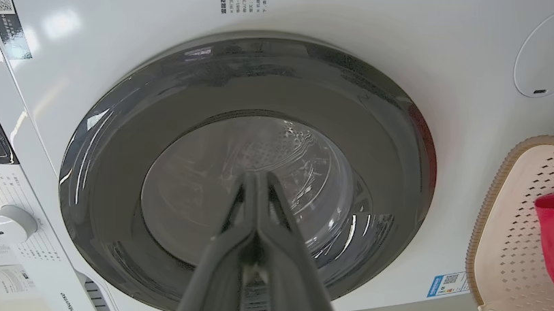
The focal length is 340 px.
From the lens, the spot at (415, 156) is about 0.435 m away.
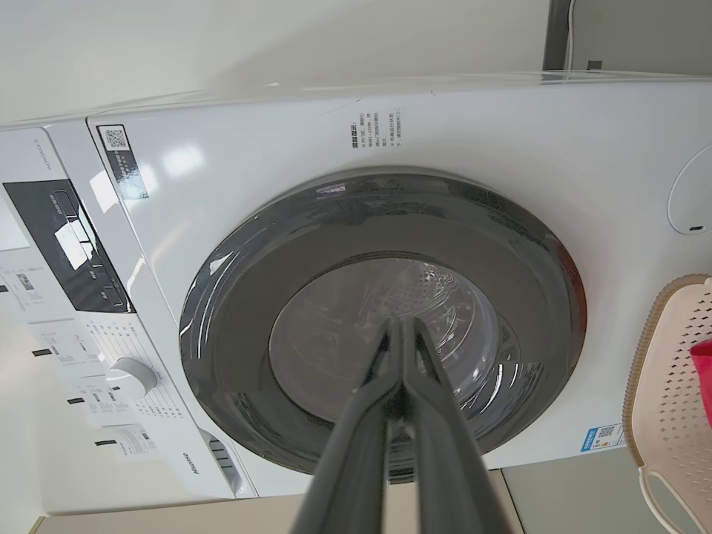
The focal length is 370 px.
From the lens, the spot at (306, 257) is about 0.392 m away.
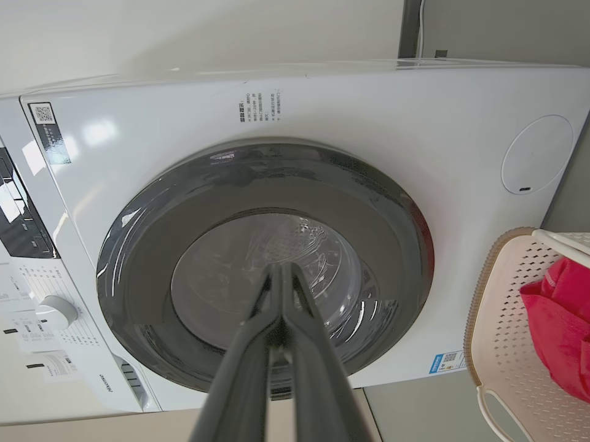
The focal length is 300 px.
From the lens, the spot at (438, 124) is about 0.416 m away.
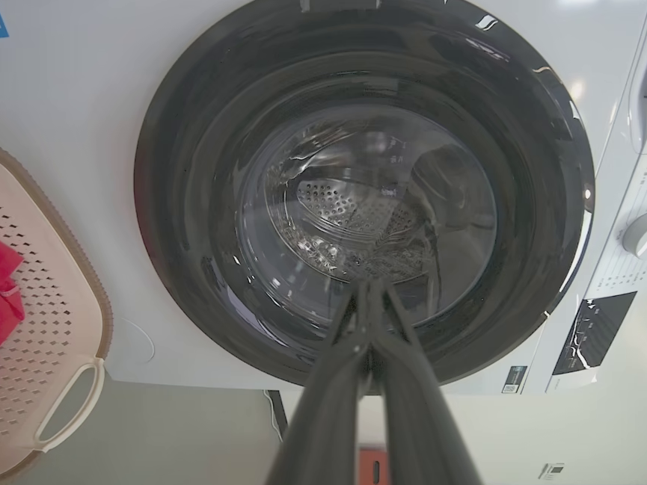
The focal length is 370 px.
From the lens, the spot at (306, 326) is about 0.547 m away.
